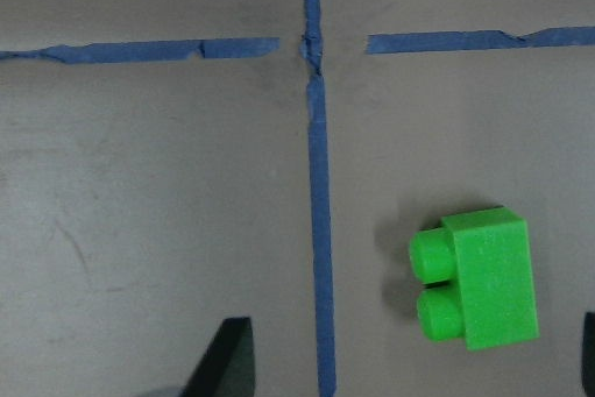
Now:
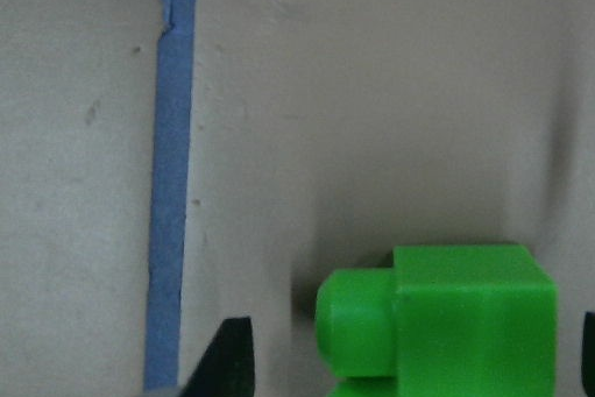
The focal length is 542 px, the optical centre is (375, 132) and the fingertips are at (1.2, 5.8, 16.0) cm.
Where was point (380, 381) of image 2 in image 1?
[445, 285]
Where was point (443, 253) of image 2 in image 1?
[467, 216]
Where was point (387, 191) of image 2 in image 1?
[433, 188]
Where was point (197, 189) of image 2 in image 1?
[335, 201]
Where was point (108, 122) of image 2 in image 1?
[284, 172]
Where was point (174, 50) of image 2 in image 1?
[316, 131]
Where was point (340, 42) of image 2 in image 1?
[401, 116]
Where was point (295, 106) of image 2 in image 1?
[382, 151]
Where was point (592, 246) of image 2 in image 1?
[540, 202]
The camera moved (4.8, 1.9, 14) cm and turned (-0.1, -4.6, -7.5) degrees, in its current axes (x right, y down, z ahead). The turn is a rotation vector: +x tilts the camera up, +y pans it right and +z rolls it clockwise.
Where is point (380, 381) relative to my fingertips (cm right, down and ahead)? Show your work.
Match in image 1: (445, 285)
Lens distortion: small
Corrected for the turn = (445, 285) rotated by (0.1, 4.6, 7.5) degrees = (469, 297)
Shift in x = 469 - 380 = 89 px
Pixels from centre = 469 - 375 = 94 px
Depth = (focal length * move right - pixels from centre * move ahead) / shift = (542 * 4.8 - 94 * 14) / 89 = (2601.6 - 1316) / 89 = 1285.6 / 89 = 14.4 cm
Right of the camera = (x - centre x) * depth / focal length = (380 - 375) * 14.4 / 542 = 0.1 cm
Down from the camera = (y - centre y) * depth / focal length = (381 - 132) * 14.4 / 542 = 6.6 cm
Offset = (right, down, depth) - fingertips = (0.1, 6.6, 14.4) - (1.2, 5.8, 16.0) = (-1.1, 0.8, -1.6) cm
Between the fingers? yes
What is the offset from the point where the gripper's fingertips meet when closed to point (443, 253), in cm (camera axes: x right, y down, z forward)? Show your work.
Match in image 1: (467, 216)
Lens distortion: small
Corrected for the turn = (467, 216) rotated by (0.1, 4.6, 7.5) degrees = (500, 231)
Shift in x = 500 - 443 = 57 px
Pixels from centre = 500 - 375 = 125 px
Depth = (focal length * move right - pixels from centre * move ahead) / shift = (542 * 4.8 - 125 * 14) / 57 = (2601.6 - 1750) / 57 = 851.6 / 57 = 14.9 cm
Right of the camera = (x - centre x) * depth / focal length = (443 - 375) * 14.9 / 542 = 1.9 cm
Down from the camera = (y - centre y) * depth / focal length = (253 - 132) * 14.9 / 542 = 3.3 cm
Offset = (right, down, depth) - fingertips = (1.9, 3.3, 14.9) - (1.2, 5.8, 16.0) = (0.7, -2.5, -1.1) cm
Between the fingers? no
